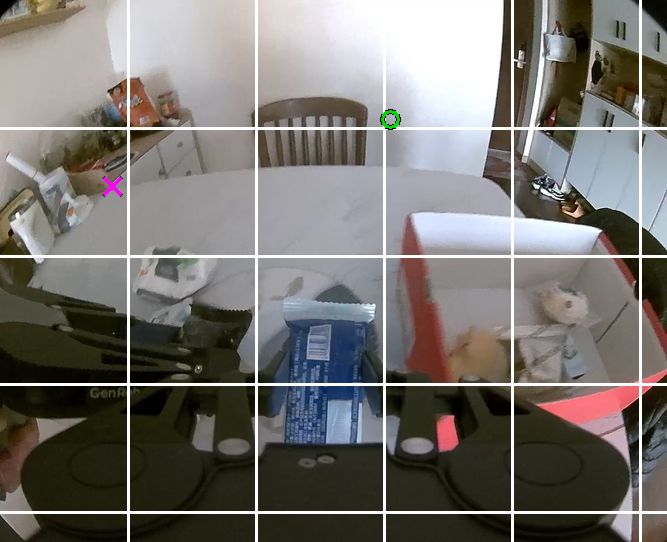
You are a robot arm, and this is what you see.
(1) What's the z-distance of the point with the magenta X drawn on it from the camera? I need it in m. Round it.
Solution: Relative to the camera, the point with the magenta X drawn on it sits at a depth of 0.68 metres.
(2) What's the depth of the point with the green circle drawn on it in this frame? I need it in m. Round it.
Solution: The point with the green circle drawn on it appears at a camera distance of 1.11 metres.
